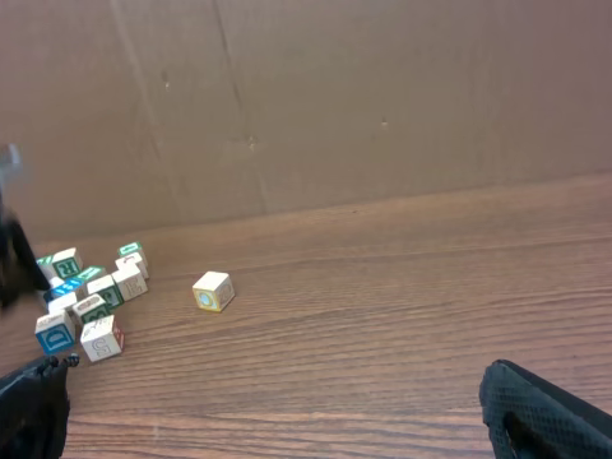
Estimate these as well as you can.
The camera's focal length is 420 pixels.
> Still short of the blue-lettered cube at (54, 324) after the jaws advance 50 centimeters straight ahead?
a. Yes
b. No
b. No
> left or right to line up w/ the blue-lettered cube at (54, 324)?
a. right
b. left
b. left
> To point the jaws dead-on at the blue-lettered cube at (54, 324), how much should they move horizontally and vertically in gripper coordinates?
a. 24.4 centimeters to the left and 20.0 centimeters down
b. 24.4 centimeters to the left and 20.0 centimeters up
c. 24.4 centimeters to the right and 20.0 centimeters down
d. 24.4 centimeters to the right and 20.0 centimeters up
a. 24.4 centimeters to the left and 20.0 centimeters down
